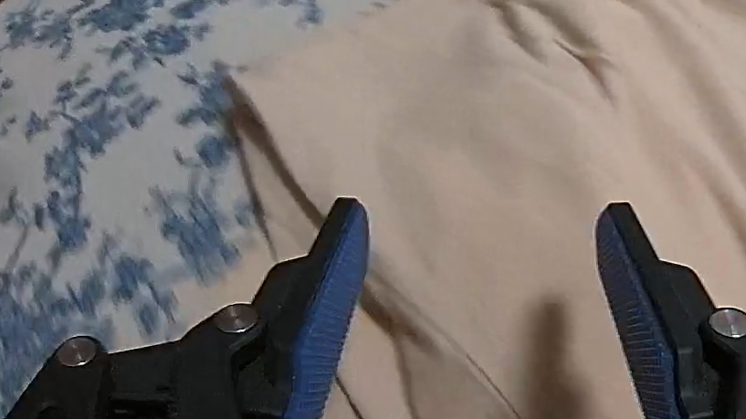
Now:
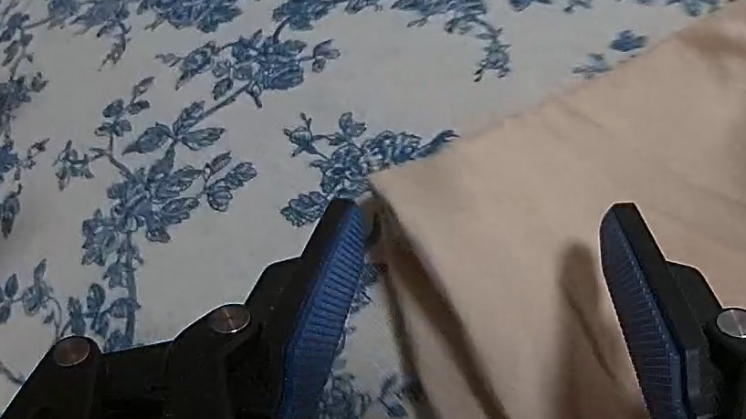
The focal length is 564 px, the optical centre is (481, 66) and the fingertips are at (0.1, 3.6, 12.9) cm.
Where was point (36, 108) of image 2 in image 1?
[6, 99]
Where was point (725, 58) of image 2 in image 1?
out of view
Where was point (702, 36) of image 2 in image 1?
out of view
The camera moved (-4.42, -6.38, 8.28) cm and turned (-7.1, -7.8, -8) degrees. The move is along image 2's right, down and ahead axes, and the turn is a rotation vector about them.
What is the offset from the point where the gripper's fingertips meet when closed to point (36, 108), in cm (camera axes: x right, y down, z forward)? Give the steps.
In image 1: (6, 99)
Lens distortion: too large to triangulate
Depth by eye ≈ 17.7 cm
Right of the camera ≈ -18.3 cm
Down from the camera ≈ 1.7 cm
From the fingertips = (right, down, depth) - fingertips = (-18.3, 1.7, 17.7) - (0.1, 3.6, 12.9) = (-18.4, -1.9, 4.8) cm
Between the fingers? no
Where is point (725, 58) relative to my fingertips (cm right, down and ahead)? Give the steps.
In image 1: out of view, so can't triangulate
Depth by eye ≈ 16.1 cm
Right of the camera ≈ 7.5 cm
Down from the camera ≈ -0.2 cm
From the fingertips = (right, down, depth) - fingertips = (7.5, -0.2, 16.1) - (0.1, 3.6, 12.9) = (7.4, -3.8, 3.2) cm
Between the fingers? no
